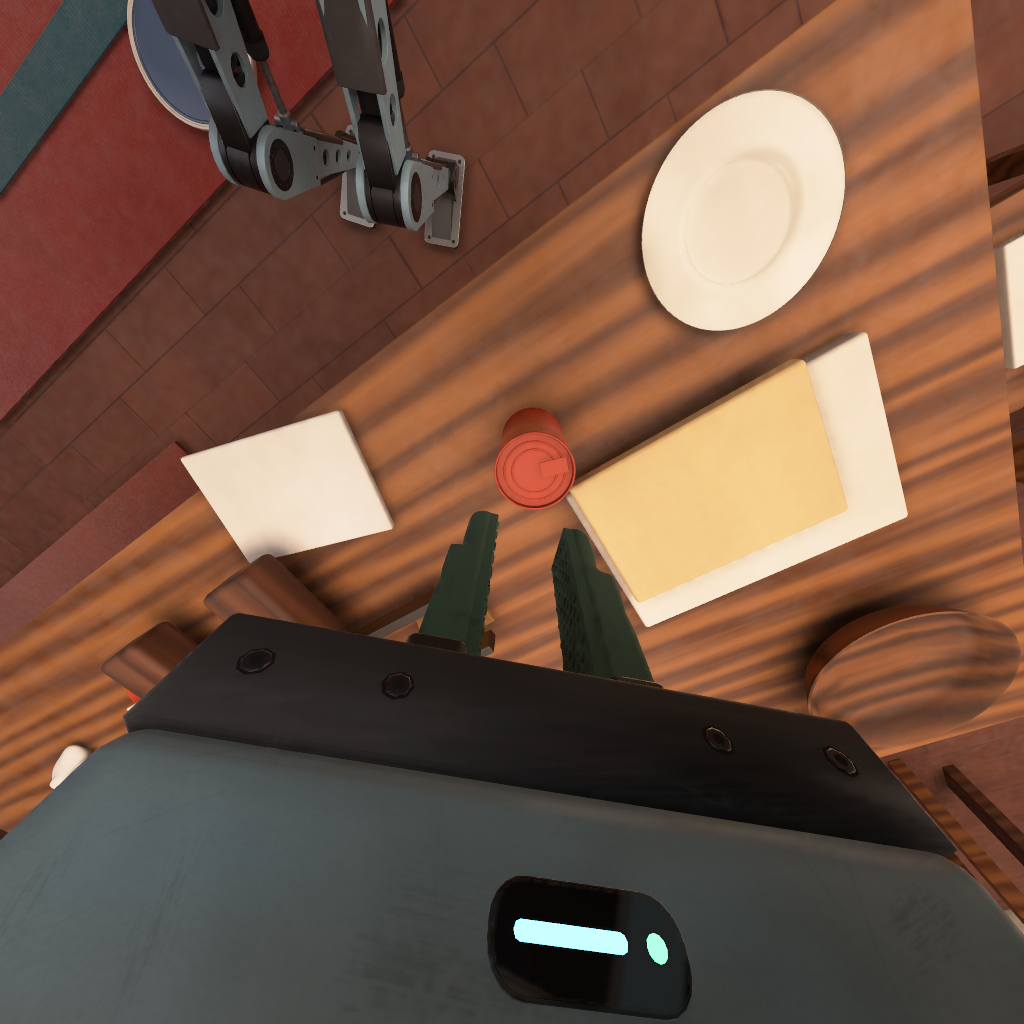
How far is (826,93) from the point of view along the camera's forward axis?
0.31 metres

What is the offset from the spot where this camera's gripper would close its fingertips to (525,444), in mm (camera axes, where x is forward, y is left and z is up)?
(167, -6, 70)

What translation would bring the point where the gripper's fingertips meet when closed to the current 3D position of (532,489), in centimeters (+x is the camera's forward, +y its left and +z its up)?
(18.4, -1.3, 3.2)

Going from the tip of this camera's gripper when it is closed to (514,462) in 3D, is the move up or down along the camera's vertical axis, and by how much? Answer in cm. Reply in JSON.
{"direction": "up", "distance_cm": 5.6}

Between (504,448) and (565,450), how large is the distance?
0.05m

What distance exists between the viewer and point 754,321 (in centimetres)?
37.8

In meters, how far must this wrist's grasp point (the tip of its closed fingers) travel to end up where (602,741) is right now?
0.10

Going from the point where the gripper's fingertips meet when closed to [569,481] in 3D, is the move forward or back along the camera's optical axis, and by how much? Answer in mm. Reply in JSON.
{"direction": "forward", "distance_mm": 179}

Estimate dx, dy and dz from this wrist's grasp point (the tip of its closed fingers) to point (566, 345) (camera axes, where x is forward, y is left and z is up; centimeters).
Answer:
(24.8, -5.3, 19.2)

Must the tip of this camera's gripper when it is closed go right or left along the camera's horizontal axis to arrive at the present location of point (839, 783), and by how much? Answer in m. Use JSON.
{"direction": "right", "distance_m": 0.044}

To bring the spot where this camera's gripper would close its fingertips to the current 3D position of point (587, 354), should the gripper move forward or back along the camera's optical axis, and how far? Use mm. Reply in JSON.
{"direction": "forward", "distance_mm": 251}

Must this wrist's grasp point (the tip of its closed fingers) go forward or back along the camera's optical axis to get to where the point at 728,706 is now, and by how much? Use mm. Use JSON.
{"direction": "back", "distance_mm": 87}

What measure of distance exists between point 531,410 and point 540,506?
0.426 ft

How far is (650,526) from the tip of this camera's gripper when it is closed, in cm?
32.5

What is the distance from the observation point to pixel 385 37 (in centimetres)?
48.5

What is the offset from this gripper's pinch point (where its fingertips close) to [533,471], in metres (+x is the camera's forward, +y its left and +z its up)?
(0.177, -0.013, 0.048)

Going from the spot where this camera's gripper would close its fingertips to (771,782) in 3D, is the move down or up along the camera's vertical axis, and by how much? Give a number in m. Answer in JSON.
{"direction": "down", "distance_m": 0.027}

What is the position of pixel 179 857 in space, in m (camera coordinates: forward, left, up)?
(0.034, 0.031, -0.032)

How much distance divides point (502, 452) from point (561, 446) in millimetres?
51

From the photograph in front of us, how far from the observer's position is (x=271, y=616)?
1.491 feet
